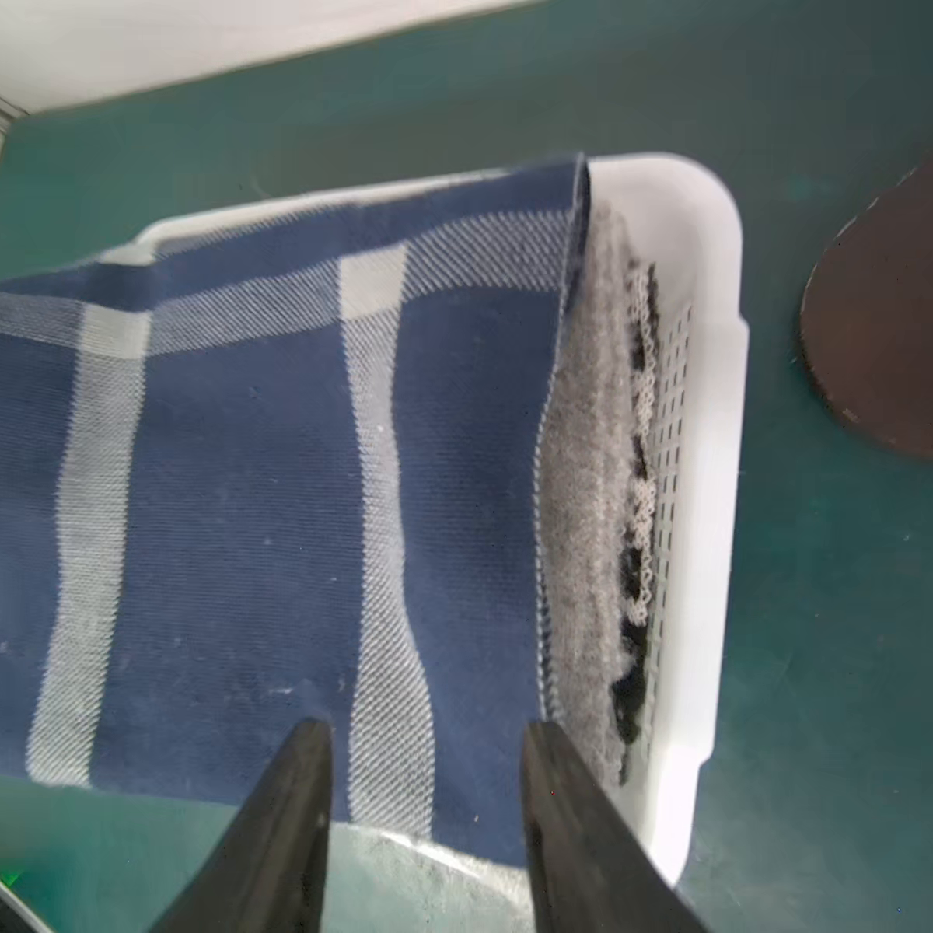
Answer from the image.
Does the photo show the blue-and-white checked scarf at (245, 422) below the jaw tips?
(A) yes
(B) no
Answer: B
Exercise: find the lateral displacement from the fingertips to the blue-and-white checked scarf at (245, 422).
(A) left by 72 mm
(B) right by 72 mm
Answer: A
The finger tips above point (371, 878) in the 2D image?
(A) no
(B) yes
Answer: B
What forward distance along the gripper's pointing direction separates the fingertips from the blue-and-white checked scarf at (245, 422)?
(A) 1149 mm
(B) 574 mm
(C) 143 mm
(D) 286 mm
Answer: C
